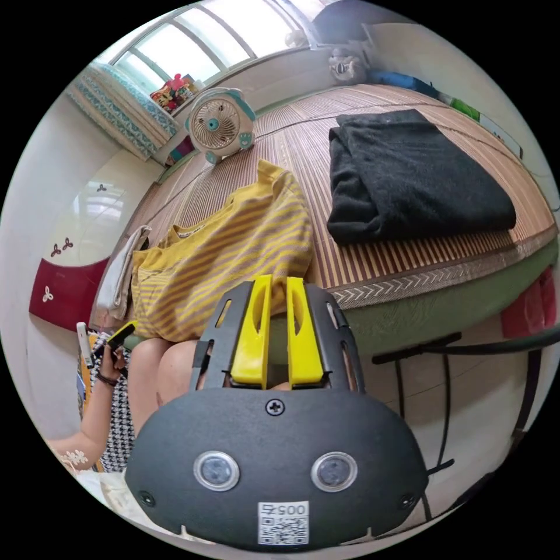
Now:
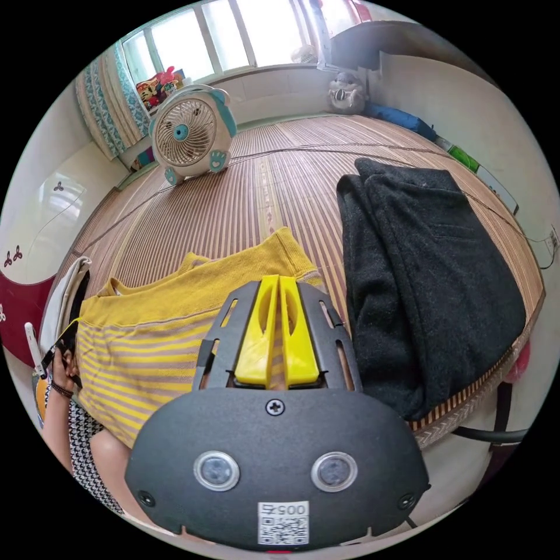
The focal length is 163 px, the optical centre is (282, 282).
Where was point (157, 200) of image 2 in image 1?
[203, 176]
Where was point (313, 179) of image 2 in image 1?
[314, 138]
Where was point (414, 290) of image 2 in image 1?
[365, 170]
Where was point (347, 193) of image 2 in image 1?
[333, 139]
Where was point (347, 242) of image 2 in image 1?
[331, 163]
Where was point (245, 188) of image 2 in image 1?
[268, 153]
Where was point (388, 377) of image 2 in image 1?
[354, 215]
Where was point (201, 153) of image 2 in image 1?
[231, 137]
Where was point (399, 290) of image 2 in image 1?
[358, 174]
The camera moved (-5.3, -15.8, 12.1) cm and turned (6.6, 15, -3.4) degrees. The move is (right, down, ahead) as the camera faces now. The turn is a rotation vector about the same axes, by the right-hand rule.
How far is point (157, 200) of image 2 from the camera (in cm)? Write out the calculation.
In image 1: (203, 176)
Lens distortion: too large to triangulate
Depth by eye ≈ 44.9 cm
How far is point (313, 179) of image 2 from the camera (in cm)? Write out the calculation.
In image 1: (314, 138)
Lens distortion: too large to triangulate
Depth by eye ≈ 31.8 cm
